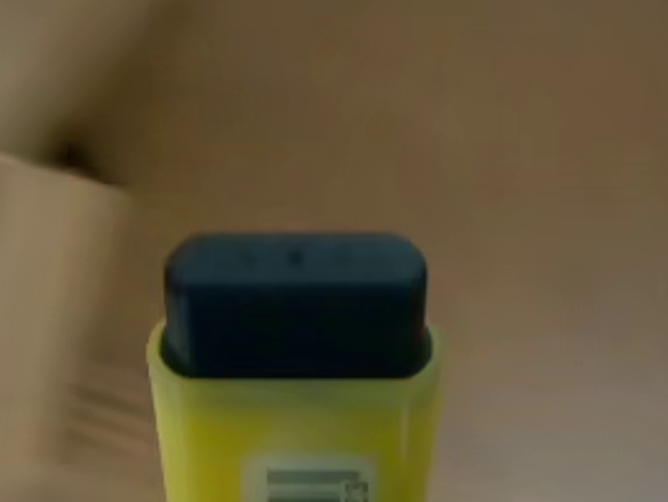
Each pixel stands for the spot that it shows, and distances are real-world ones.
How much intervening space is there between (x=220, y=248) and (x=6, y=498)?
0.343 m

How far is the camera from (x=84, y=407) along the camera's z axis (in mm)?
357

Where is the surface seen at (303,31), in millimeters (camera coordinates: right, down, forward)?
(-13, -92, 345)

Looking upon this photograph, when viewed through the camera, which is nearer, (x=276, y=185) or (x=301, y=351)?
(x=301, y=351)

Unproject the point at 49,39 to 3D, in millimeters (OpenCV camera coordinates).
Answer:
(-118, -88, 336)

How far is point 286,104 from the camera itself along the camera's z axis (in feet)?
1.134

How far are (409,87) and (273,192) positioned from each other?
0.234 ft

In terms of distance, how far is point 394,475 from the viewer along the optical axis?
0.071m

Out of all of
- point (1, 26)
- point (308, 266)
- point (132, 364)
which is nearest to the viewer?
point (308, 266)

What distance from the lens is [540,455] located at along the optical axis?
338 millimetres

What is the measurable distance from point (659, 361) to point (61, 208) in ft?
0.841

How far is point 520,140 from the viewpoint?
33.7 cm

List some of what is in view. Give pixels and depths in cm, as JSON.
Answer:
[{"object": "smooth yellow marker", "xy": [291, 460], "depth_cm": 7.0}]

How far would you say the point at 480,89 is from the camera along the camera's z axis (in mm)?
338

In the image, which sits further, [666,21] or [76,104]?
[76,104]

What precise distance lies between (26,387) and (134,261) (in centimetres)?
7.5

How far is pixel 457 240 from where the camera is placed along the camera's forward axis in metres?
0.340

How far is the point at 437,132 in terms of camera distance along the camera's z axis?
0.340m
